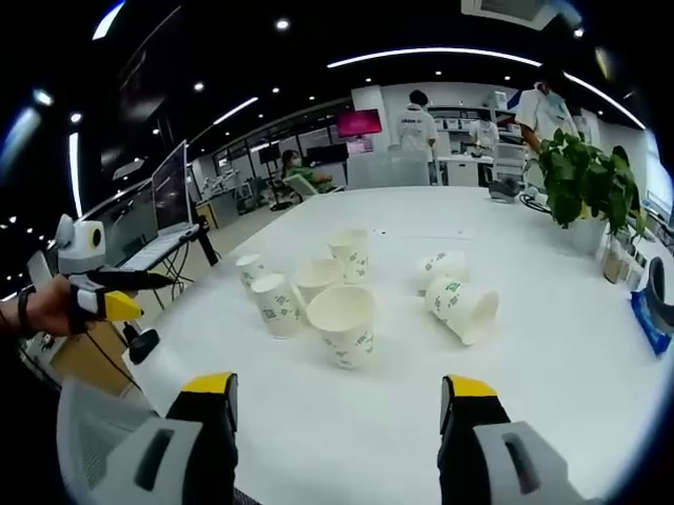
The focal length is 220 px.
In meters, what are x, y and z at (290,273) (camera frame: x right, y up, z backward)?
(-0.110, -0.009, -0.495)

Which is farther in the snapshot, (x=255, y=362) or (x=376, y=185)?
(x=376, y=185)

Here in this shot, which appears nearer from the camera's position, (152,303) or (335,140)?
(152,303)

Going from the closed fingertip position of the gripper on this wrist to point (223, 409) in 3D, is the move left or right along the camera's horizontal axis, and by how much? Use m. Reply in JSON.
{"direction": "left", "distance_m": 0.057}

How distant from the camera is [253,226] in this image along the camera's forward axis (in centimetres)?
360.0

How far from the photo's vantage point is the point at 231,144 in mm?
4705

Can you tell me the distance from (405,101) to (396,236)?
15.206ft

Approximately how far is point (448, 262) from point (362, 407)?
0.23 metres

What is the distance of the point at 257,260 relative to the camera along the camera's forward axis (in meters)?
0.39

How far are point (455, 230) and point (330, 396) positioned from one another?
1.638 feet

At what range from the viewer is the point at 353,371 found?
0.25m

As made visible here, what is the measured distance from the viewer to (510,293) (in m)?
0.29

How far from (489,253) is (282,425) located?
0.49 metres

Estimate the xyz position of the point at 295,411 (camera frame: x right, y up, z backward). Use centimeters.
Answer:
(-5.0, -16.4, -21.3)

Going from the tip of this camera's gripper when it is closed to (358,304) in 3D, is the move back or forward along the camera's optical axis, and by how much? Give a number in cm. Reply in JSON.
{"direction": "forward", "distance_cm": 10.5}

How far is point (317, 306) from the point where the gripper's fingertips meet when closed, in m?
0.12

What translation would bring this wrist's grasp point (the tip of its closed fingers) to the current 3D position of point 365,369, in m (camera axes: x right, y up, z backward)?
(0.022, -0.068, -0.121)

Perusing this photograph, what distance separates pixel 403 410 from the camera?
0.628 feet

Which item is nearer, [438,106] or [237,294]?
[237,294]

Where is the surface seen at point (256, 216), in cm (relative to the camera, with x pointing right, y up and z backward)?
(-171.1, 110.2, -429.0)

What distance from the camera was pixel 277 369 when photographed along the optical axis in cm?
27.2

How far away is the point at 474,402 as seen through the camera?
67 mm

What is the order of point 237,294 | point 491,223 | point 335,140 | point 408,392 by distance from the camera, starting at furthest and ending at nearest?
point 335,140 → point 491,223 → point 237,294 → point 408,392

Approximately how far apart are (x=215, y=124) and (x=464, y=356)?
5.12m

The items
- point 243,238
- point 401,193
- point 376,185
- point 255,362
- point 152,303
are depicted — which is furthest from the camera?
point 243,238

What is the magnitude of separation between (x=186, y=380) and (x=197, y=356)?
54 millimetres

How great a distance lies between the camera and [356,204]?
0.89 m
